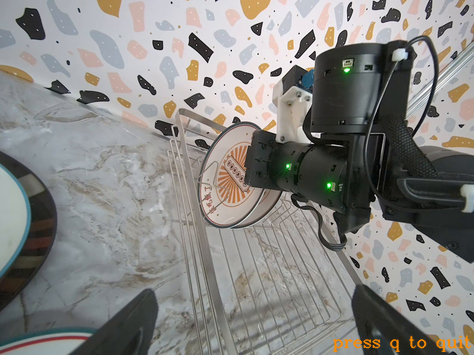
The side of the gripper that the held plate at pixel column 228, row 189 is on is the left.
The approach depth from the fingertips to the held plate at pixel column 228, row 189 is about 24.5 cm.
